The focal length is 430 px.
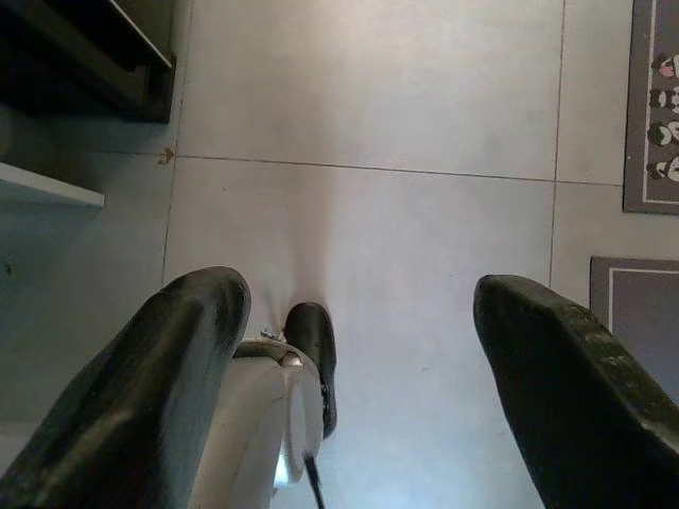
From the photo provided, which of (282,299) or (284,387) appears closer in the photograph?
(284,387)

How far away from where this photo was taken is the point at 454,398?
63.1cm

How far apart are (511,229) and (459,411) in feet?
0.92

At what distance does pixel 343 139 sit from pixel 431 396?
1.330 ft

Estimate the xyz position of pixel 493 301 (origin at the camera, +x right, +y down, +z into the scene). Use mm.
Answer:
(33, 11, 92)

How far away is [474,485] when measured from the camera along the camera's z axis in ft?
2.08

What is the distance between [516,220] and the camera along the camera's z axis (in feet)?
2.09

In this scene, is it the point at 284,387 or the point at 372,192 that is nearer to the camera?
the point at 284,387

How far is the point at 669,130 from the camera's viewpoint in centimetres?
63.7

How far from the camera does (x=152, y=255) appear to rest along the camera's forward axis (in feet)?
2.21

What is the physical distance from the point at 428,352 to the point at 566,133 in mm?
394

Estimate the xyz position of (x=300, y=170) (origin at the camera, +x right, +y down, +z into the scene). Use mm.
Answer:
(-58, -123, 659)

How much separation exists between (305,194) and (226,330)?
0.57 m

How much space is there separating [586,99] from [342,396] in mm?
582

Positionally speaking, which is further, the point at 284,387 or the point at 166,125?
the point at 166,125

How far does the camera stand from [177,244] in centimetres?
67.0

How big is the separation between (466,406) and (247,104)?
1.848 ft

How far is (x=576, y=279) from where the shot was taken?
2.118ft

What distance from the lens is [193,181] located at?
66.9cm

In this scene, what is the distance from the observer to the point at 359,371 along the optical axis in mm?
638

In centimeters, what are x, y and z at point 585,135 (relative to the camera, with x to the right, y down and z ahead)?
(37.5, -17.6, 65.0)
